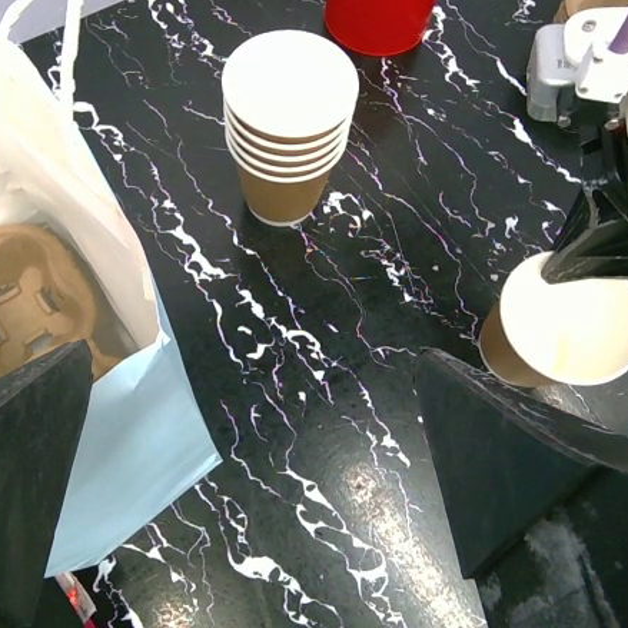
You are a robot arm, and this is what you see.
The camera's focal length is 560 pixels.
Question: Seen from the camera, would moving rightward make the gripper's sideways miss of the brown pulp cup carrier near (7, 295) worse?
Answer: Yes

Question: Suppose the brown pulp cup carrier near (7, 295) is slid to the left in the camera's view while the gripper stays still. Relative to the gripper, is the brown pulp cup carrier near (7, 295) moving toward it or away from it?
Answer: Away from it

